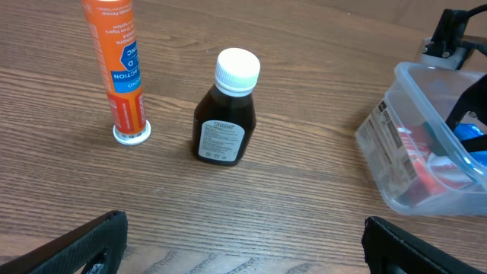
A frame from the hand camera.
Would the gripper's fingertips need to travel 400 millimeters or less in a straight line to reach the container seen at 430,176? yes
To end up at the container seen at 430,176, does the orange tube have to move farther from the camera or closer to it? farther
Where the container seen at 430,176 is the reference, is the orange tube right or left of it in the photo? left
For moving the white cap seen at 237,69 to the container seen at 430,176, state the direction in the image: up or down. down
